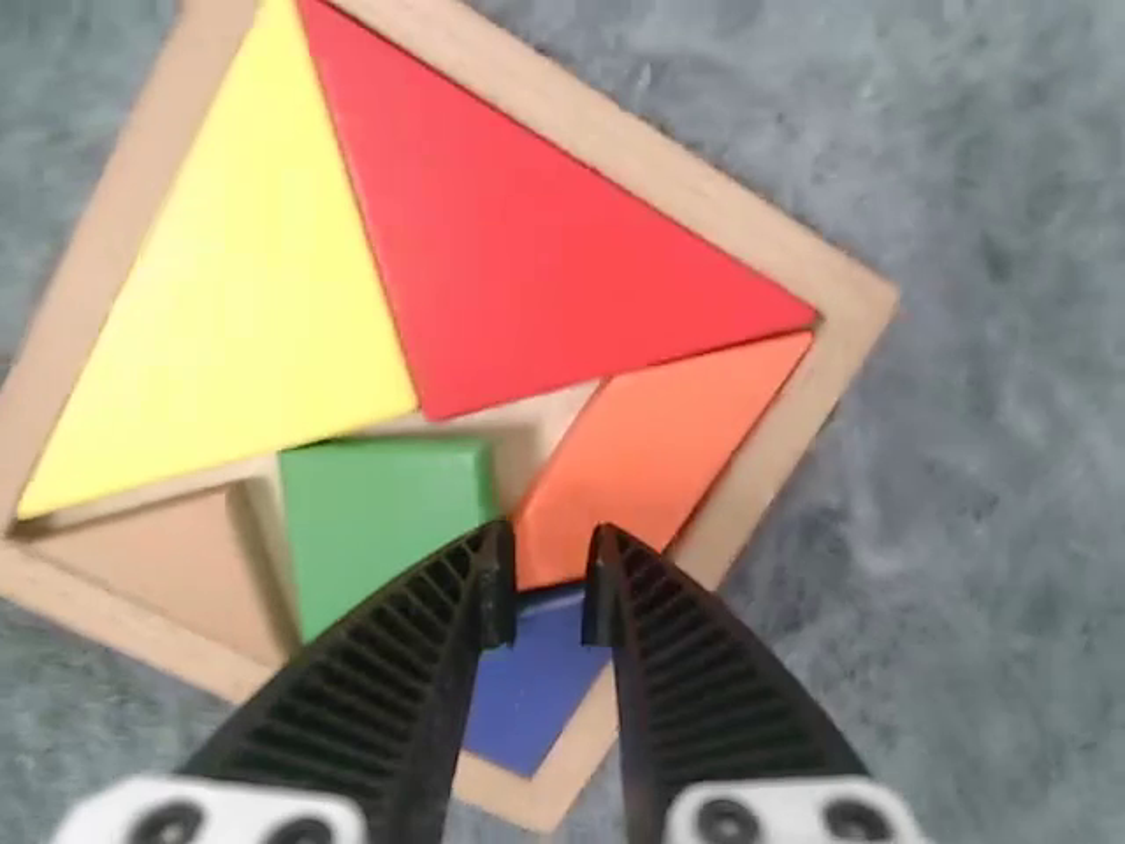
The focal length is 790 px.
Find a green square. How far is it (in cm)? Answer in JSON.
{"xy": [371, 517], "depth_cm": 13.4}
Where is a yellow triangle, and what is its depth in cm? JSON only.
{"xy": [248, 336], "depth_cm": 13.1}
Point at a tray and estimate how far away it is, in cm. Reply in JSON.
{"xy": [825, 377], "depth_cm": 14.0}
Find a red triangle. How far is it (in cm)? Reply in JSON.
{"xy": [529, 247], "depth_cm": 12.9}
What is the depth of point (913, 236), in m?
0.145
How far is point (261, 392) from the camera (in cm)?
13.3
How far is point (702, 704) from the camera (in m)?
0.091
